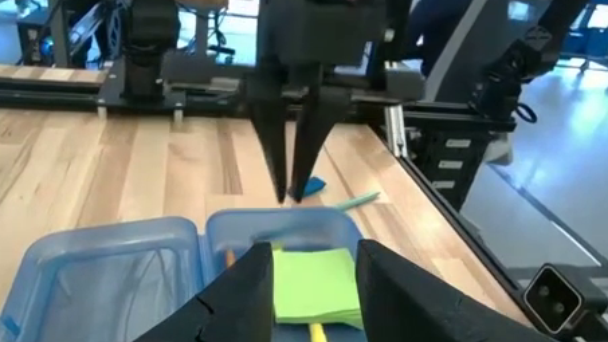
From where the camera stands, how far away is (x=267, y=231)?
411 mm

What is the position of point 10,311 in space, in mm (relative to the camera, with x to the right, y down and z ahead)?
(-214, 103, 297)

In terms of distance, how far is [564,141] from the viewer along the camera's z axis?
10.716 ft

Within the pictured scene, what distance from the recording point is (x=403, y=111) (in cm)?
76.7

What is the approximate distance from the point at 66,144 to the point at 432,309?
0.57 meters

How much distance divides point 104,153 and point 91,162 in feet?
0.09

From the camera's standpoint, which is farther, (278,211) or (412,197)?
(412,197)

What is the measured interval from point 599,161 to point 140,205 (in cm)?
335.9

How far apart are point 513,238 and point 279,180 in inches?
80.12

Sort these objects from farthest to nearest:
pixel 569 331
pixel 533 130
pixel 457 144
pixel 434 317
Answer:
1. pixel 533 130
2. pixel 457 144
3. pixel 569 331
4. pixel 434 317

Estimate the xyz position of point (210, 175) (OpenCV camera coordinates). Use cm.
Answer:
(-11.6, 0.5, 52.6)

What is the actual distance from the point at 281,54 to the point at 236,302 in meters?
0.23

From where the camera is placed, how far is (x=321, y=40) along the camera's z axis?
10.11 inches

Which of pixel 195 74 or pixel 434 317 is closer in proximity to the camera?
pixel 434 317

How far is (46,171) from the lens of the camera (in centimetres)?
47.4

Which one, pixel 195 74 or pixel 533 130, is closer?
pixel 195 74

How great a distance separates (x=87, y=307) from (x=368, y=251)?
0.30m

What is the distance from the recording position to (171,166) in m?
0.53

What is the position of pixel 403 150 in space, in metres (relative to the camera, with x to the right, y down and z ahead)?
(0.148, -0.030, 0.668)

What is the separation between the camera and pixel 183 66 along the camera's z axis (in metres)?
0.27

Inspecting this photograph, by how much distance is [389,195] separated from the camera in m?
0.56

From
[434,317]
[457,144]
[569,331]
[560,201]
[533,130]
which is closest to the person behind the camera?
[434,317]

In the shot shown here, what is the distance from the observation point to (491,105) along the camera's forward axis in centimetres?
79.7
